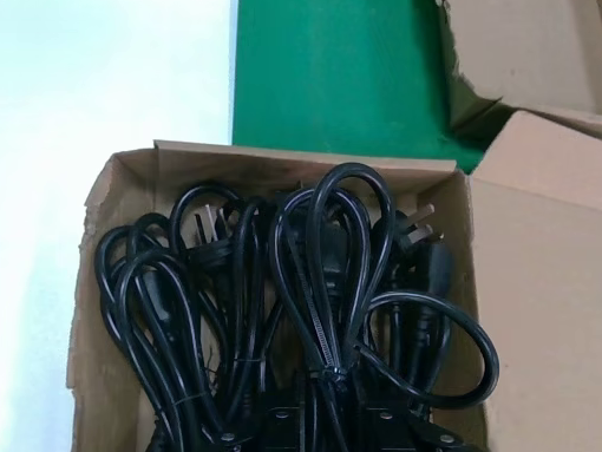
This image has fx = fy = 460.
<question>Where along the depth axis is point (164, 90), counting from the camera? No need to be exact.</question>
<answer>30 cm.</answer>
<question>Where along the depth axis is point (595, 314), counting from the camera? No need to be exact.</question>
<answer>32 cm.</answer>
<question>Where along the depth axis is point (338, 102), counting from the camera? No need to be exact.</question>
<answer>33 cm.</answer>
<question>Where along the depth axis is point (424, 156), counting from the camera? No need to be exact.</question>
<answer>34 cm.</answer>
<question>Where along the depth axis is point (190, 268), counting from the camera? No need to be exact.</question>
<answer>25 cm.</answer>
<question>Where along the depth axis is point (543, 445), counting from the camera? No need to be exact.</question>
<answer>27 cm.</answer>
